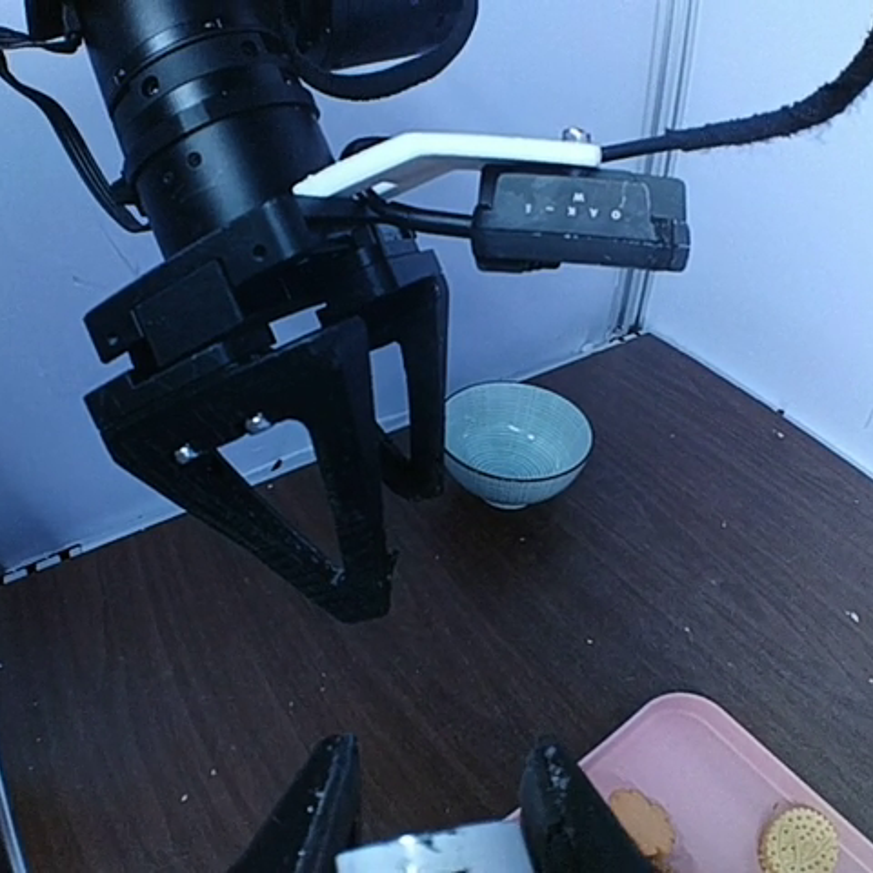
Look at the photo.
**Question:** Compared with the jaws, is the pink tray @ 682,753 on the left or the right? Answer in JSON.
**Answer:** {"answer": "right"}

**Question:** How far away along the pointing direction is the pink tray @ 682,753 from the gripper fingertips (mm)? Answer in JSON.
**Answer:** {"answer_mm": 133}

